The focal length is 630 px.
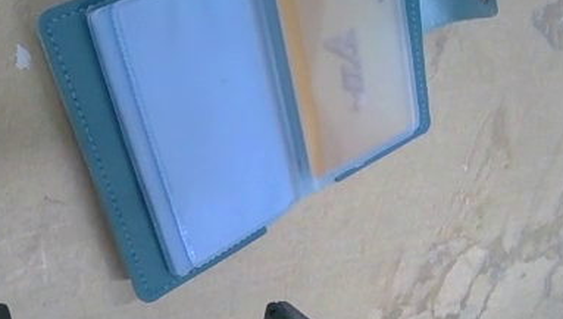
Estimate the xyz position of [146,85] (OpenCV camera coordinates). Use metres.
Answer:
(-0.043, -0.023, 0.196)

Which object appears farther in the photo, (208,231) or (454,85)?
(454,85)

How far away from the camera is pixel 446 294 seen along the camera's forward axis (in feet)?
1.127

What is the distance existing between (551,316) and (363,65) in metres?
0.244

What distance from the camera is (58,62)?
0.182 meters

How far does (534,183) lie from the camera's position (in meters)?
0.370

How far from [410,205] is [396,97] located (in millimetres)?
60

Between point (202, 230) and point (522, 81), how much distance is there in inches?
7.96

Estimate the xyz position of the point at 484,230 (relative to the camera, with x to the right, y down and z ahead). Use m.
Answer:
(0.104, 0.038, 0.351)

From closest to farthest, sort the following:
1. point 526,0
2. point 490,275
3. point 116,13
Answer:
point 116,13 < point 526,0 < point 490,275

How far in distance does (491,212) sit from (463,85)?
7.5 centimetres

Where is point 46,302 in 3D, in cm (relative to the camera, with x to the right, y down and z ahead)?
(-8.0, 4.9, 20.4)

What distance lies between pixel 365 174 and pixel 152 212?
115mm

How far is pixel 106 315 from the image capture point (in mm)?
219

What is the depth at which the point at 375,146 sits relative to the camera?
274 millimetres

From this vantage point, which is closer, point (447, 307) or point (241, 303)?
point (241, 303)

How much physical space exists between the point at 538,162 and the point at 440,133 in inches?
3.36

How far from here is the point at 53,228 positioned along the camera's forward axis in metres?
0.201

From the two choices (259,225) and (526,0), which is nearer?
(259,225)

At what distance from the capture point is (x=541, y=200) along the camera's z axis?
0.379m

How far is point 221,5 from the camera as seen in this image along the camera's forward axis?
8.30 inches

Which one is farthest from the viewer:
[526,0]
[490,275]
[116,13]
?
[490,275]

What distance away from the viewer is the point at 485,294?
0.366 meters
